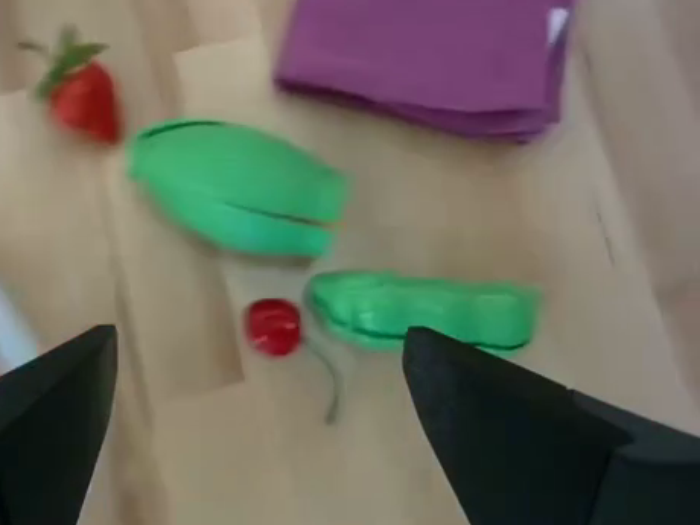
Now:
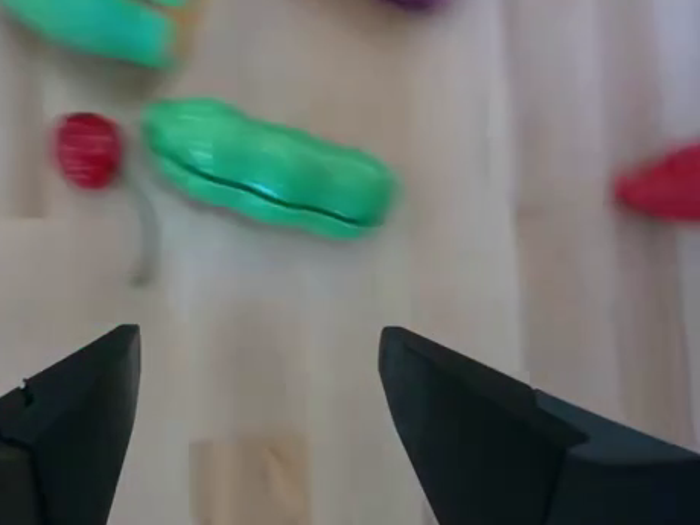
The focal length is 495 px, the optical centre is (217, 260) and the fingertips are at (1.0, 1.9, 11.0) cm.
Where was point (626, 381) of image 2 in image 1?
out of view
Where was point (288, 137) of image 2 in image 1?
[435, 289]
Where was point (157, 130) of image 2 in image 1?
[327, 303]
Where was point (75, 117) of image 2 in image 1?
[258, 304]
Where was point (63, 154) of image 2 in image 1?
[254, 334]
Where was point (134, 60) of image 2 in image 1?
[299, 254]
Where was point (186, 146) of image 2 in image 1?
[356, 316]
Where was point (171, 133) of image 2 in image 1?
[340, 306]
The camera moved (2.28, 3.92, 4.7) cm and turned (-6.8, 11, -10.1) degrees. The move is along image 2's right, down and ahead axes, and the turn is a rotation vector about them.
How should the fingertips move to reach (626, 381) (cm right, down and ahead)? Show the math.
Same point in image 1: out of view, so can't triangulate
Estimated depth: about 20.4 cm
Right of the camera: about 17.1 cm
Down from the camera: about 5.1 cm
Offset = (right, down, depth) - fingertips = (17.1, 5.1, 20.4) - (1.0, 1.9, 11.0) = (16.1, 3.2, 9.4) cm
Would the fingertips close on that exact spot? no
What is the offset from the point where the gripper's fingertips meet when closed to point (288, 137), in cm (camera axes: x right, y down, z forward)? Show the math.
Same point in image 1: (435, 289)
Lens distortion: small
With the camera's turn undone = (435, 289) rotated by (6.8, -11, 10.1) degrees = (326, 258)
Shift in y = 258 - 137 = 121 px
Pixels from centre = 258 - 260 = -2 px
Depth = (focal length * move down - pixels from centre * move ahead) / shift = (495 * 3.92 - (-2) * 4.7) / 121 = (1940.4 - (-9.4)) / 121 = 1949.8 / 121 = 16.1 cm
Right of the camera = (x - centre x) * depth / focal length = (288 - 217) * 16.1 / 495 = 2.3 cm
Down from the camera = (y - centre y) * depth / focal length = (137 - 260) * 16.1 / 495 = -4.0 cm
Offset = (right, down, depth) - fingertips = (2.3, -4.0, 16.1) - (1.0, 1.9, 11.0) = (1.3, -5.9, 5.1) cm
Would the fingertips close on that exact spot? no
